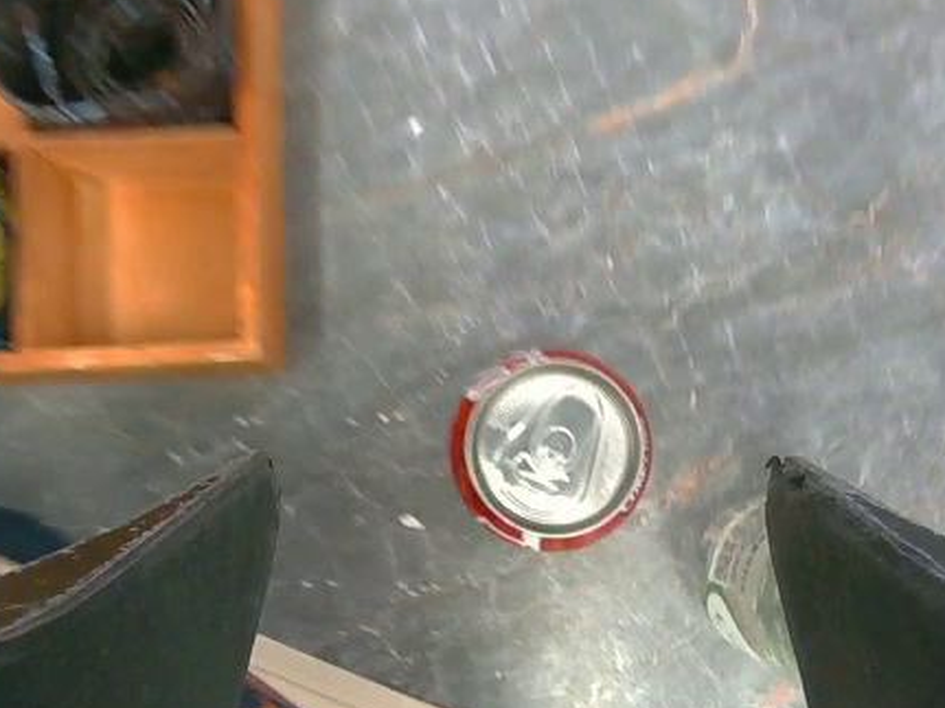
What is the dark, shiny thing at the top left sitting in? It is in a compartment of an orange-brown wooden box.
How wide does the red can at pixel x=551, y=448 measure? Approximately 0.063 meters.
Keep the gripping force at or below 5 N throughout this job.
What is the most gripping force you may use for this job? The gripping force may be at most 5 N.
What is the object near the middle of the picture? It is a red drink can with a silver top, seen from above.
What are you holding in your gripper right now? Nothing is held in the gripper; its jaws are open.
